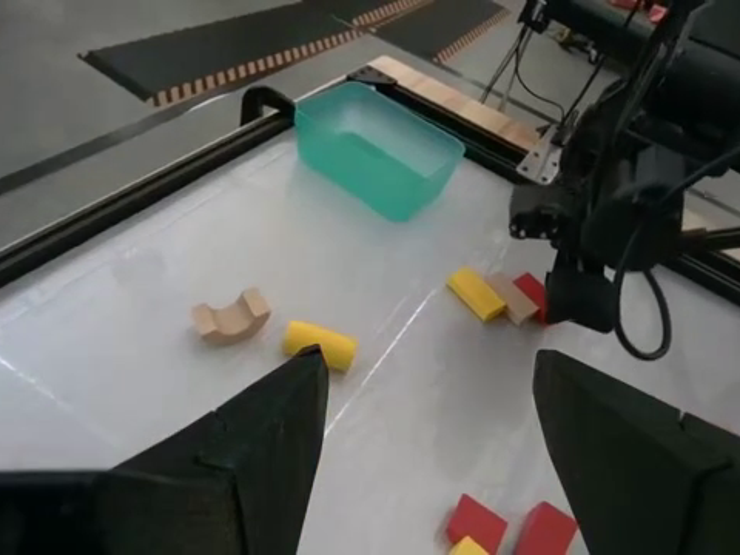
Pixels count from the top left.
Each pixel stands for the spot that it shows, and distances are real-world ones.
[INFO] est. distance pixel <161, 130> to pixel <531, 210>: 186.5 centimeters
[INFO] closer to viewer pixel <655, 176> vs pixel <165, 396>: pixel <655, 176>
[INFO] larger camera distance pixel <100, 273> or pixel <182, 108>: pixel <182, 108>
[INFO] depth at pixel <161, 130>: 195.5 centimeters
